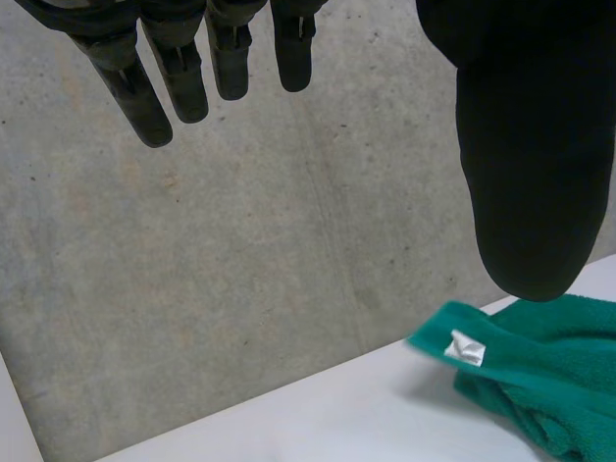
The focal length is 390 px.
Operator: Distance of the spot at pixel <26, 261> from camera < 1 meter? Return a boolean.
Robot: true
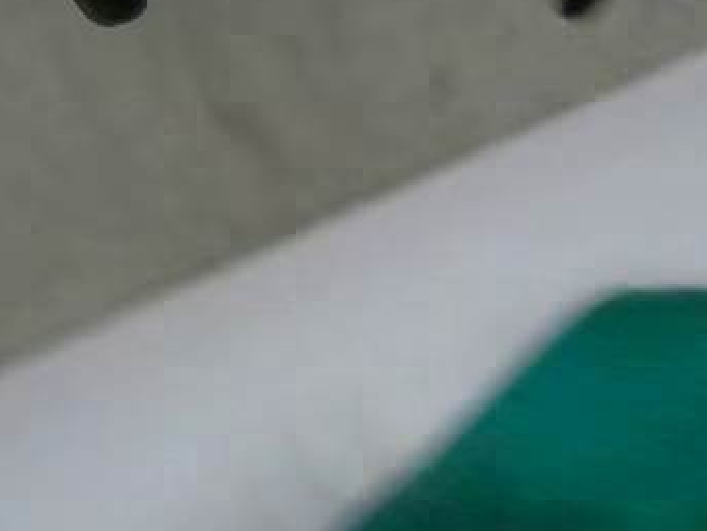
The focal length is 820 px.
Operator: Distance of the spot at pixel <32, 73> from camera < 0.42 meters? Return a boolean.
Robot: false
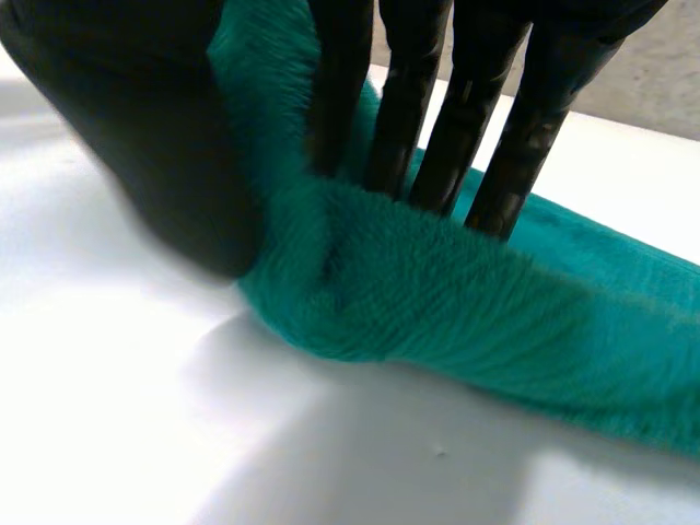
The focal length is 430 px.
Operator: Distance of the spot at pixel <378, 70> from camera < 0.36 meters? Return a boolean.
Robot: false
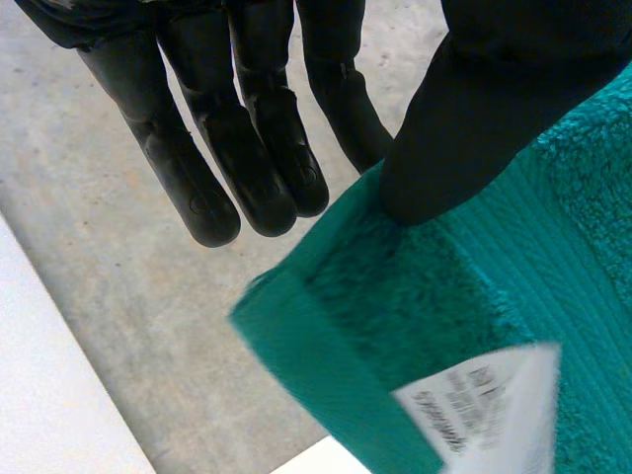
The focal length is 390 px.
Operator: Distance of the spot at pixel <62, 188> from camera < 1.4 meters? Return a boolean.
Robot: true
